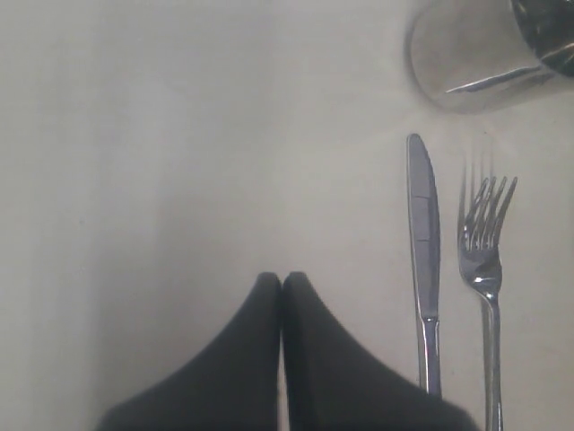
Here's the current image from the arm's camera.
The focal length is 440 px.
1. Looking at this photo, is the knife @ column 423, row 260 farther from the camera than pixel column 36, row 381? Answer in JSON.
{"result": true}
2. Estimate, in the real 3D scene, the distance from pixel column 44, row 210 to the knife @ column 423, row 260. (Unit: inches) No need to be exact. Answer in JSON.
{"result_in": 8}
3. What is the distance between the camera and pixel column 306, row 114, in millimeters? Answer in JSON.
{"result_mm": 232}
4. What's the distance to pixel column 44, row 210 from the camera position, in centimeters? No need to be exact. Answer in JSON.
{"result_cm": 20}
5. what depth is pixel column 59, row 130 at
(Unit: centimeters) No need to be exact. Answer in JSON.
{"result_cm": 20}
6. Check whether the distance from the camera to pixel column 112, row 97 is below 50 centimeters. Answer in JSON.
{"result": true}
